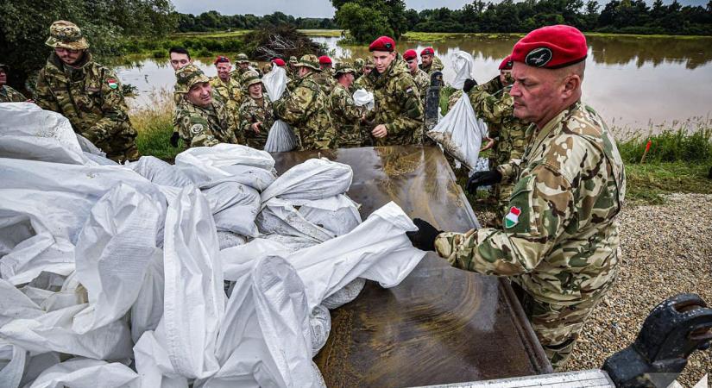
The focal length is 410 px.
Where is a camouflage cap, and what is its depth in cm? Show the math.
Position in the image: (66, 36)
Edges: (49, 30), (88, 43)
Size in pixels = √((88 - 49)² + (43 - 30)²) = 41 px
Real size ≈ 30.5 cm
Depth = focal length × real size / size in pixels = 410 × 30.5 / 41 = 305.0 cm
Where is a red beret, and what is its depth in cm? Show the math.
Position in the image: (551, 47)
Edges: (512, 52), (585, 43)
Size in pixels = √((585 - 512)² + (52 - 43)²) = 74 px
Real size ≈ 23.1 cm
Depth = focal length × real size / size in pixels = 410 × 23.1 / 74 = 128.0 cm
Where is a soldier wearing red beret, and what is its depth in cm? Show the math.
Position in the image: (551, 198)
Edges: (553, 364), (558, 25)
Size in pixels = √((558 - 553)² + (364 - 25)²) = 339 px
Real size ≈ 110.7 cm
Depth = focal length × real size / size in pixels = 410 × 110.7 / 339 = 133.9 cm
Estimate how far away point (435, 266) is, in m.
1.614
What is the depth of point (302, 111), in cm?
333.0
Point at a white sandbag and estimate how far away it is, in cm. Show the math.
Position in the image: (192, 284)
Edges: (189, 186), (194, 378)
Size in pixels = √((194 - 189)² + (378 - 186)²) = 192 px
Real size ≈ 51.7 cm
Depth = focal length × real size / size in pixels = 410 × 51.7 / 192 = 110.4 cm
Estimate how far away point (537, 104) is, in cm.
139.7
